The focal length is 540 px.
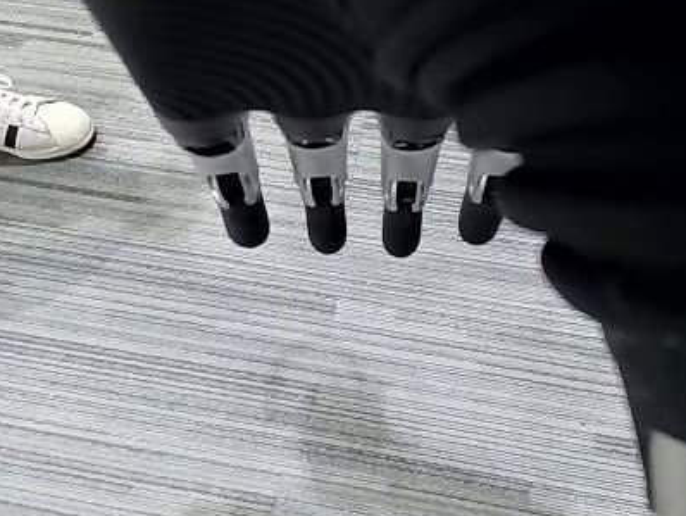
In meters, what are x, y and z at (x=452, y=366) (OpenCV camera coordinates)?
(0.127, 0.126, 0.606)

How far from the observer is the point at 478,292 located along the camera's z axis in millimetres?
656

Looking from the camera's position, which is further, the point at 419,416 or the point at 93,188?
the point at 93,188

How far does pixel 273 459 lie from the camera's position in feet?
1.84

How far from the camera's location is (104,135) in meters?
0.81

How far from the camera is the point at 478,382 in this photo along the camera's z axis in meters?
0.59

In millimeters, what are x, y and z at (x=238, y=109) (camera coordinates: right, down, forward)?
(-17, -24, 94)

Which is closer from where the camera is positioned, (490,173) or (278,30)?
(278,30)

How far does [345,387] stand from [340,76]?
545 millimetres

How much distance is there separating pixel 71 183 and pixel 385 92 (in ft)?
2.54

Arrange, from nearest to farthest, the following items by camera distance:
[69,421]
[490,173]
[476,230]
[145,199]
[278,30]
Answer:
[278,30], [490,173], [476,230], [69,421], [145,199]

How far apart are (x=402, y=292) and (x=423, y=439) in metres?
0.18

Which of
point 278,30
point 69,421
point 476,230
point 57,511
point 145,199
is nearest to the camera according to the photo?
point 278,30

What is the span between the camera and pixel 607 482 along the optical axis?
1.736 ft

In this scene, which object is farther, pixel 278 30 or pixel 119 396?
pixel 119 396

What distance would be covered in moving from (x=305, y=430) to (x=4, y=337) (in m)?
0.36

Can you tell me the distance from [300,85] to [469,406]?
551 millimetres

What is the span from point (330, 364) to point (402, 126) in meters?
0.52

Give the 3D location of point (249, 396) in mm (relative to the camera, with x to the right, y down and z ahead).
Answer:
(-105, 155, 599)

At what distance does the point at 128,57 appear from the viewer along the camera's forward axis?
0.08 m

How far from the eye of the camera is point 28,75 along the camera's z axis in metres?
0.88

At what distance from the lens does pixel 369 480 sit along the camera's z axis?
0.54 meters

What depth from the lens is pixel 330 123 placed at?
0.11 meters
